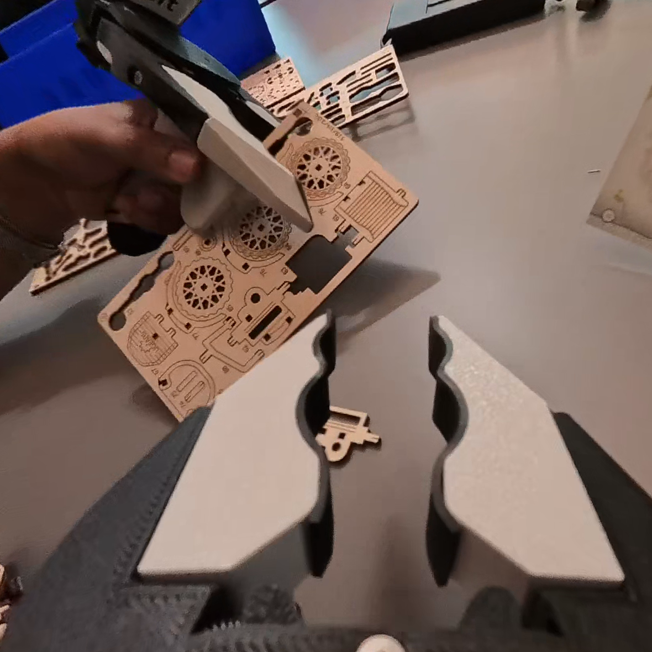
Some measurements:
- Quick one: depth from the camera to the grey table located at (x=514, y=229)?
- 227 millimeters
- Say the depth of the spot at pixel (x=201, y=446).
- 86 millimeters
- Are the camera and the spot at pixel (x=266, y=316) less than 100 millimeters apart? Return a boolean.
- false
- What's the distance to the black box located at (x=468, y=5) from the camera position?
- 365 millimeters
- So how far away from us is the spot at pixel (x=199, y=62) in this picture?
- 262 millimeters
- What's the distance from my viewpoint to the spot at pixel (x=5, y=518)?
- 252 millimeters
